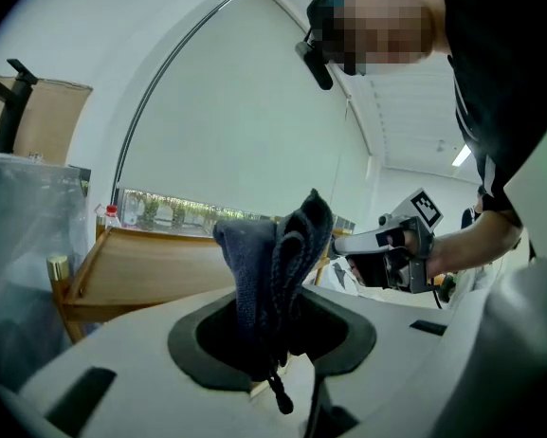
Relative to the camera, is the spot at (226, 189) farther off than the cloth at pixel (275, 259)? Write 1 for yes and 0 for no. 1
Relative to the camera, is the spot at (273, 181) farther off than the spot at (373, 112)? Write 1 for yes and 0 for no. 0
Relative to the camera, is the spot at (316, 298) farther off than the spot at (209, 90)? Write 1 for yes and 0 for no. 0
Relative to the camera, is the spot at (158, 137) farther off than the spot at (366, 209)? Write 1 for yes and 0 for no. 0
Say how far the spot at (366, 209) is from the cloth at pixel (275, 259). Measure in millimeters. 3678mm
